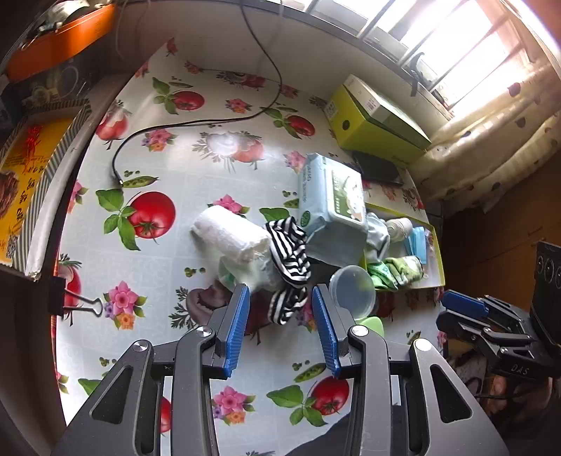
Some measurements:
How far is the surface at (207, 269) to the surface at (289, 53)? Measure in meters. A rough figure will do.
0.49 m

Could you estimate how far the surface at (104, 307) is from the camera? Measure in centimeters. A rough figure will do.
18 cm

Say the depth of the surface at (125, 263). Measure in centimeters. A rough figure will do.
21 cm

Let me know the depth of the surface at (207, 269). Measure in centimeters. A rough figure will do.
25 cm

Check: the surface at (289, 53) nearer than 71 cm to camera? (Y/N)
Y

